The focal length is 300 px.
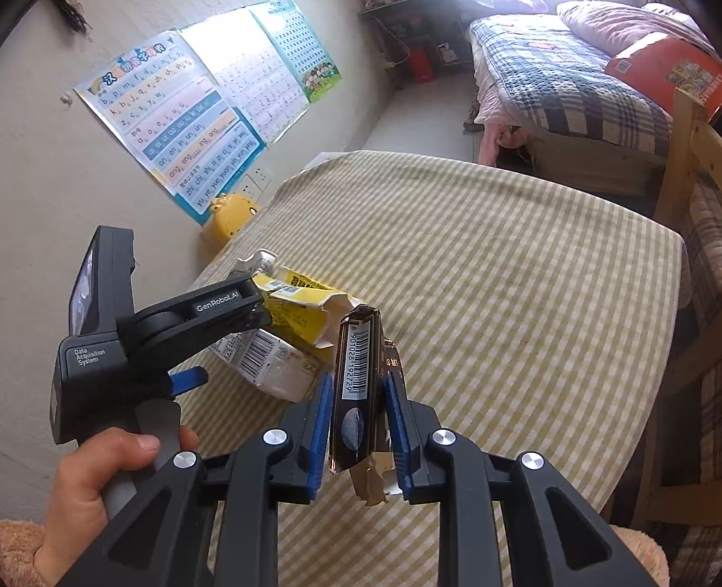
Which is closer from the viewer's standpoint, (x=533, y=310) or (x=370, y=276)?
(x=533, y=310)

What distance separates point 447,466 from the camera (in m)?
0.063

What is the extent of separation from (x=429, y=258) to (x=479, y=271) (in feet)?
0.152

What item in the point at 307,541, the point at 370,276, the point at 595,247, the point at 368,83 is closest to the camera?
the point at 307,541

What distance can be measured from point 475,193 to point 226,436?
333mm

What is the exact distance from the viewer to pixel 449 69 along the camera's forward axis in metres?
1.736

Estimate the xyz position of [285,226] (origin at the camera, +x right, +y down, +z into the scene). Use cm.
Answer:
(-10.0, -8.9, 38.0)

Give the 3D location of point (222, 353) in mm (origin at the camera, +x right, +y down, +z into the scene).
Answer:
(-109, 47, 213)

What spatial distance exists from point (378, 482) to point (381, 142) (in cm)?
159.8

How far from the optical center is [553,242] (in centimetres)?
20.0

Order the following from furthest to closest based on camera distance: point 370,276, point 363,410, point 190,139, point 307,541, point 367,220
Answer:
point 190,139 > point 367,220 > point 370,276 > point 307,541 > point 363,410

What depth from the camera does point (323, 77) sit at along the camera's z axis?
45.15 inches

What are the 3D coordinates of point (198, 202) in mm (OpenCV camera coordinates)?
(-447, -258, 706)

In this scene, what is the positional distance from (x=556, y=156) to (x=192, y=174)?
2.717ft

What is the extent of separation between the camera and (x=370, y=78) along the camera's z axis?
155.2cm

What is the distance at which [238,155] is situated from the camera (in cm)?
80.9

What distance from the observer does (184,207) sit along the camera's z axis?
0.667 m

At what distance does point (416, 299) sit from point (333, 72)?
1.529 meters

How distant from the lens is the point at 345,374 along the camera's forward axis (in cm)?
11.3

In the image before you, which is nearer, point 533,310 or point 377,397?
point 377,397

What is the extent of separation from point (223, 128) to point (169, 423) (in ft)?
2.994

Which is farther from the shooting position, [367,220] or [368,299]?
[367,220]

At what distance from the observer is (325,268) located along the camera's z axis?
294 mm
